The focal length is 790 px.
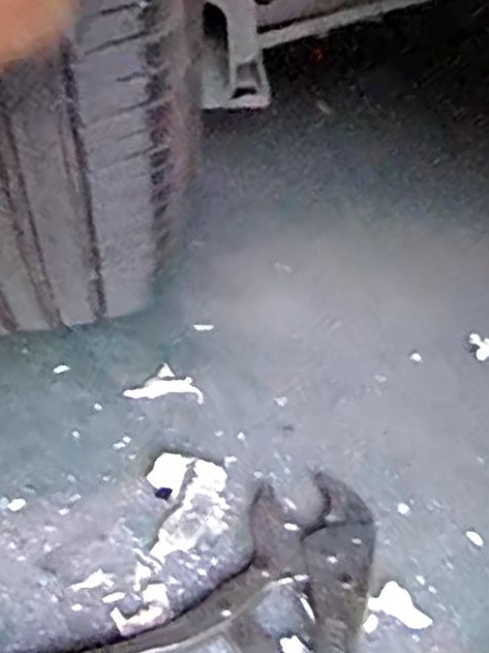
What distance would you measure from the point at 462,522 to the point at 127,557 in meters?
0.182

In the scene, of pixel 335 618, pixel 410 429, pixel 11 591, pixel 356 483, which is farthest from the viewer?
pixel 410 429

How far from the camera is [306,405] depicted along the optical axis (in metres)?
0.518

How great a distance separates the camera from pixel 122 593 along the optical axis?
39.0 centimetres

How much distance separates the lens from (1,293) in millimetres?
426

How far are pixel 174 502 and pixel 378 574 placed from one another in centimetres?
12.3

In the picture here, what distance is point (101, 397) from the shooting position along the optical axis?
53.3 cm

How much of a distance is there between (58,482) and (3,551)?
0.184 ft

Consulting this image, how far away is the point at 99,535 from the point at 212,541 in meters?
0.064

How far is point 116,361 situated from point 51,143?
9.98 inches

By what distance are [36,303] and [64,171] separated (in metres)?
0.119

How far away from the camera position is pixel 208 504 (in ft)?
1.439

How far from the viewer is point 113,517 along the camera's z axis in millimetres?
435

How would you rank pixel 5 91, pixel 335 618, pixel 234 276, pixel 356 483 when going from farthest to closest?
pixel 234 276 → pixel 356 483 → pixel 335 618 → pixel 5 91

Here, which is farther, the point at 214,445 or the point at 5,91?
the point at 214,445

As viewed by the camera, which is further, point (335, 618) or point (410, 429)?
point (410, 429)

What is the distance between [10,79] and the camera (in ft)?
1.025

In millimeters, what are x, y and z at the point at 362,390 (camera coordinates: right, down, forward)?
(79, 44, 531)

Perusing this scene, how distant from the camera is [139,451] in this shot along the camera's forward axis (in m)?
0.487

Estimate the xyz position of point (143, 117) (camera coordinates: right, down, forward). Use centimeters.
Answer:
(-4.4, -8.9, 34.7)

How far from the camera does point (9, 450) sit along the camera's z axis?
49.0 cm

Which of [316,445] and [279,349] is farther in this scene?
[279,349]

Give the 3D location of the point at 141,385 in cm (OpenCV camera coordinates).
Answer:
(-7.2, 4.1, 54.0)
